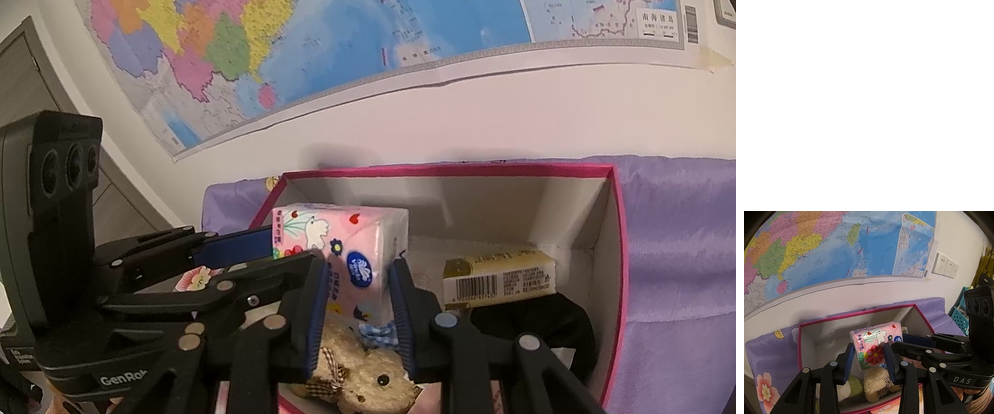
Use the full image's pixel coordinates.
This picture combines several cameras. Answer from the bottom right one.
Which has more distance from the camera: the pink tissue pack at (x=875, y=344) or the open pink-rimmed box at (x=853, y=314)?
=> Farther: the open pink-rimmed box
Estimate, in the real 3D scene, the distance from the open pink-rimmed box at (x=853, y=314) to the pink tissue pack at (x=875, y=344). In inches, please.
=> It's about 3.6 inches.
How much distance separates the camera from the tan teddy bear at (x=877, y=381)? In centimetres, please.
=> Roughly 12.8 centimetres from the viewpoint.
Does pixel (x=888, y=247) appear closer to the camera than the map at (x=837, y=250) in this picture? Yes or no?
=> No.
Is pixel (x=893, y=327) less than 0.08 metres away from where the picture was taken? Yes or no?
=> No.
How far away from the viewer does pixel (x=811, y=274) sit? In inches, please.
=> Its depth is about 6.1 inches.
